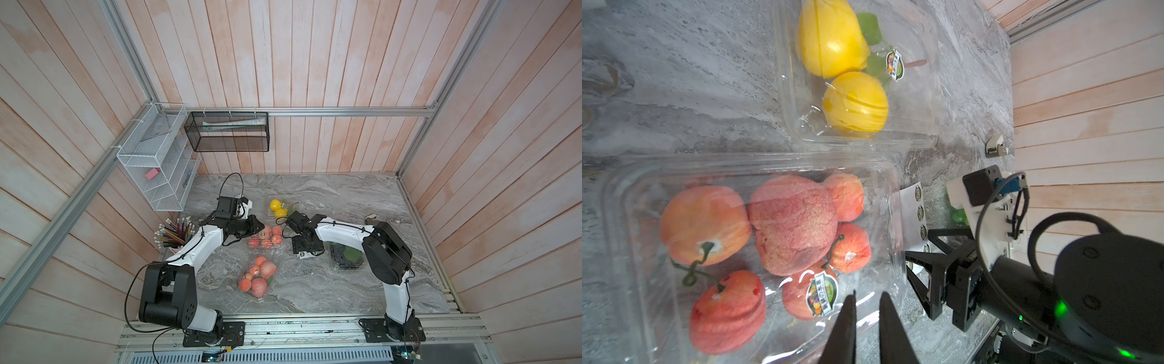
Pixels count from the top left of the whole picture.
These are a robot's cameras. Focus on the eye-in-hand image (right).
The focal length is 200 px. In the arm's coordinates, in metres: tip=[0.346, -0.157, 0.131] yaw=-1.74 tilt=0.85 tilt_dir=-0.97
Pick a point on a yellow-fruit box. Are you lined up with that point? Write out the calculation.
Yellow-fruit box: pixel (855, 72)
Going straight down, the gripper lands at: (808, 267)
Error right in the picture ~ 0.037 m
Error up in the picture ~ 0.151 m
Picture right, in the arm's axes = (cos(yaw), sin(yaw)) = (cos(-1.74), sin(-1.74)) = (-0.168, -0.986)
Picture up, in the arm's axes = (-sin(yaw), cos(yaw)) = (0.986, -0.168)
Move = error right * picture right + error up * picture up = 0.037 * (-0.168, -0.986) + 0.151 * (0.986, -0.168) = (0.143, -0.062) m
Target = tip + move = (0.346, -0.157) + (0.143, -0.062) = (0.489, -0.219) m
Length of the move = sqrt(0.143**2 + (-0.062)**2) = 0.156 m
Lined up (within 0.02 m)? 0.156 >= 0.02, so no
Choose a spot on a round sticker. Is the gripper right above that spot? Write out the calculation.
Round sticker: pixel (895, 65)
Going straight down, the gripper lands at: (808, 267)
Error right in the picture ~ 0.057 m
Error up in the picture ~ 0.151 m
Picture right, in the arm's axes = (cos(yaw), sin(yaw)) = (cos(-1.74), sin(-1.74)) = (-0.168, -0.986)
Picture up, in the arm's axes = (-sin(yaw), cos(yaw)) = (0.986, -0.168)
Move = error right * picture right + error up * picture up = 0.057 * (-0.168, -0.986) + 0.151 * (0.986, -0.168) = (0.139, -0.082) m
Target = tip + move = (0.346, -0.157) + (0.139, -0.082) = (0.485, -0.239) m
Length of the move = sqrt(0.139**2 + (-0.082)**2) = 0.161 m
Lined up (within 0.02 m)? 0.161 >= 0.02, so no
